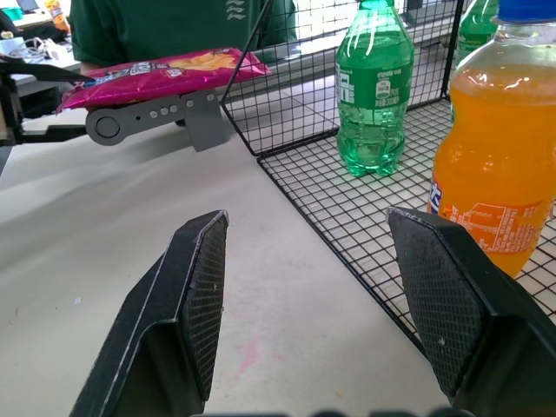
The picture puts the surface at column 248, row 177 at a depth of 38 cm.
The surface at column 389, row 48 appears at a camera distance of 27 cm.
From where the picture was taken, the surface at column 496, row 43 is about 15 cm away.
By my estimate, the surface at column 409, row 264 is 9 cm from the camera.
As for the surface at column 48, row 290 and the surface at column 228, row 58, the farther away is the surface at column 228, row 58.
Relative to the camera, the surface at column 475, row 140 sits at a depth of 17 cm.
